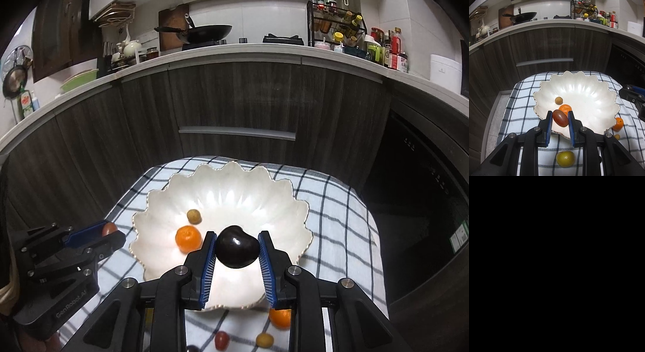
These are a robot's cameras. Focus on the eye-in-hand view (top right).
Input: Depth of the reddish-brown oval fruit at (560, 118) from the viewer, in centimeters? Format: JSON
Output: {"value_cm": 10.5}
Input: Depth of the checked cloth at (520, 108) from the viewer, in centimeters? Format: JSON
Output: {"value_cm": 29.3}
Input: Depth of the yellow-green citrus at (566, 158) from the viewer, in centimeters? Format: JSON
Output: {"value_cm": 13.2}
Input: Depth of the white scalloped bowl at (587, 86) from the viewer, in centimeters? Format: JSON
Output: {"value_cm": 34.0}
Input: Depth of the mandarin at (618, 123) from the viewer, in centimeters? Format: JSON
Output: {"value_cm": 19.2}
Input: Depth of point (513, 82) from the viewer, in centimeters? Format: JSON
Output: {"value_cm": 89.9}
